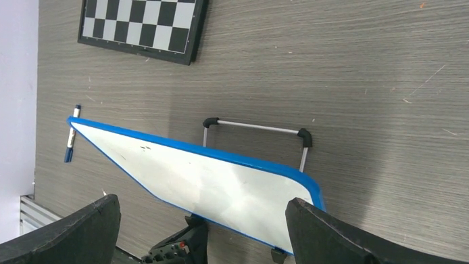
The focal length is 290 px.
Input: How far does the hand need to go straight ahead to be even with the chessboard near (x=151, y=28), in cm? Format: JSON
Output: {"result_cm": 39.5}
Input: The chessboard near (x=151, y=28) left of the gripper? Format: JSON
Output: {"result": true}
